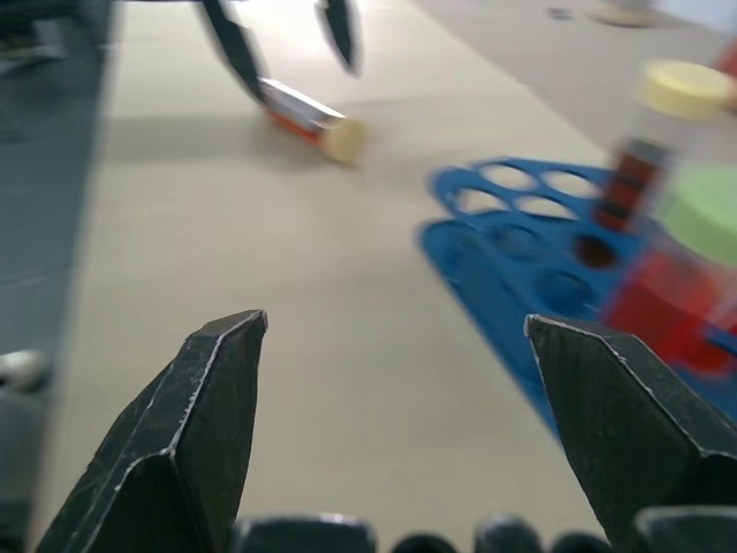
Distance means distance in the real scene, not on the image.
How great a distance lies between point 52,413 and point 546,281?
8.70 inches

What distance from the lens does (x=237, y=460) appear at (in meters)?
0.076

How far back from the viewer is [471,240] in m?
0.219

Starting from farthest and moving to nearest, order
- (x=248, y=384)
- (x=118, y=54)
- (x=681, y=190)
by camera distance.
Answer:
(x=118, y=54) > (x=681, y=190) > (x=248, y=384)

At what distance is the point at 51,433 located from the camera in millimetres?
181

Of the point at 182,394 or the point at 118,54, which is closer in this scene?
the point at 182,394

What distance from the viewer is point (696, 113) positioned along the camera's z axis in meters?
0.178

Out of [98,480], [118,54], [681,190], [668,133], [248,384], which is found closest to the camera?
[98,480]

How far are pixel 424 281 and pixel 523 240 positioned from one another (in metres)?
0.058

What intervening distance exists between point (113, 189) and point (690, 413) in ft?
1.060

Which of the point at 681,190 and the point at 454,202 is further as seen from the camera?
the point at 454,202

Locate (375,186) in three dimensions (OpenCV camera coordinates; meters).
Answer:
(0.007, -0.062, 0.313)

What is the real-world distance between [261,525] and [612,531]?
0.184ft

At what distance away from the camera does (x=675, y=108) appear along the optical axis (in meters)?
0.181

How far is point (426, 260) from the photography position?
0.267 m

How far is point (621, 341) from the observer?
0.075 meters

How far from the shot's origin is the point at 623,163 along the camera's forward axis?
8.38 inches

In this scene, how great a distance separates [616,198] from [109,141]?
34.0 centimetres

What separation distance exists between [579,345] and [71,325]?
0.747 ft

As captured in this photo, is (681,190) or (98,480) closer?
(98,480)

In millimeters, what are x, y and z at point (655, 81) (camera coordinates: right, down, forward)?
(119, -80, 185)

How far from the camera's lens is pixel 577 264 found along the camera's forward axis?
21.1cm

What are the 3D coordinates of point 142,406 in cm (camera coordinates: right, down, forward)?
(-3.1, 1.8, 6.3)
